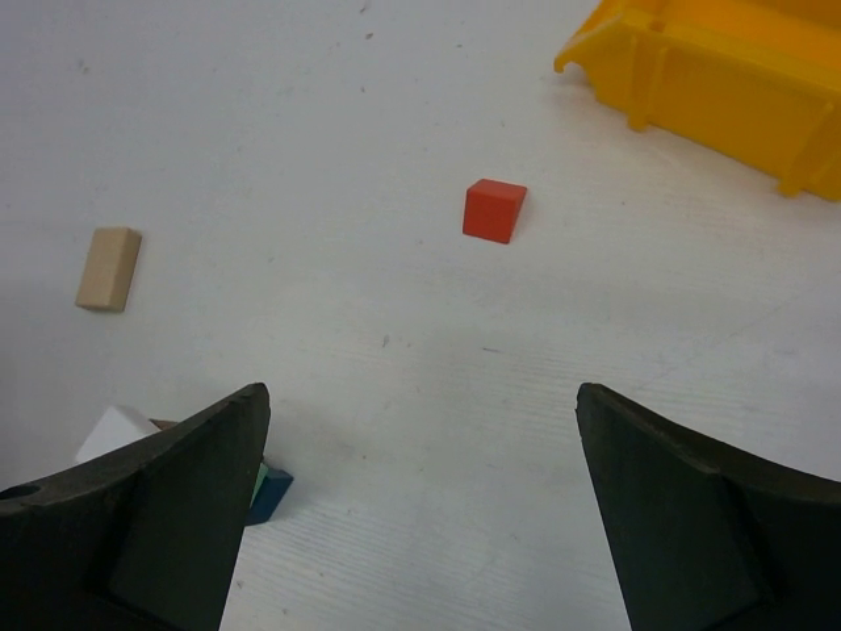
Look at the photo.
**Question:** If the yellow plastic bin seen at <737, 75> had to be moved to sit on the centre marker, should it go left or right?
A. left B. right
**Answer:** A

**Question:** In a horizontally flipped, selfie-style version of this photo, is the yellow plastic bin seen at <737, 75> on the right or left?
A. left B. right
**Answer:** A

